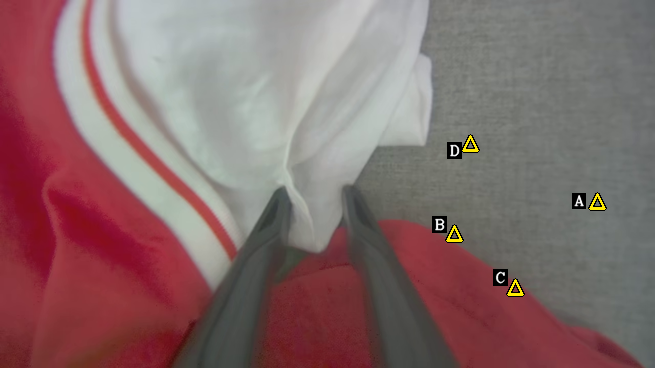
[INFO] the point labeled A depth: 2.8 in
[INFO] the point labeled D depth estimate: 3.1 in
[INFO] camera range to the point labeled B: 3.2 in
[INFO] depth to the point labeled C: 3.1 in
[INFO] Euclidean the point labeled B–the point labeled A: 1.7 in
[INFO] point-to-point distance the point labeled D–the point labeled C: 1.9 in
